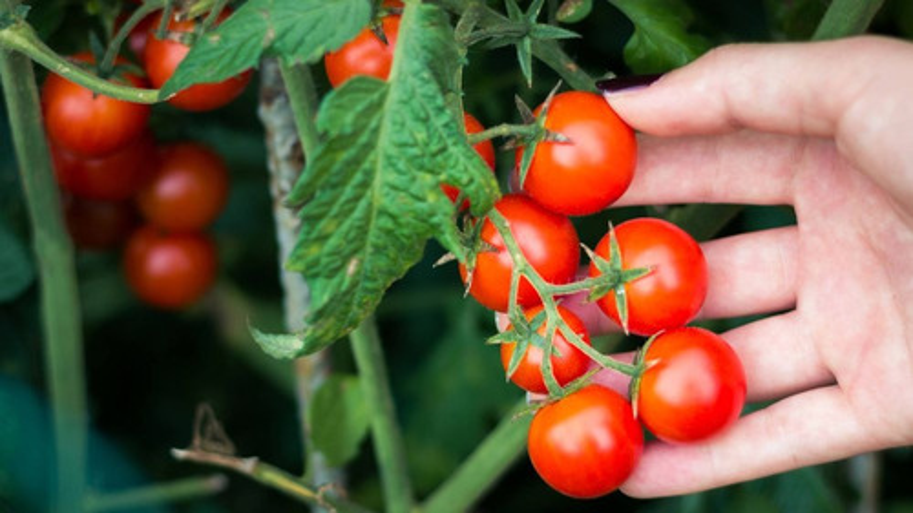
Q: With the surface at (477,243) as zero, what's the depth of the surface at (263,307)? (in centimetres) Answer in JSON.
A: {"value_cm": 21}
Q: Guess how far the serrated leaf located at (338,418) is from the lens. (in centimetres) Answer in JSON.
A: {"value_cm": 46}
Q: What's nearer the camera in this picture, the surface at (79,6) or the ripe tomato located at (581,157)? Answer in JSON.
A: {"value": "ripe tomato located at (581,157)"}
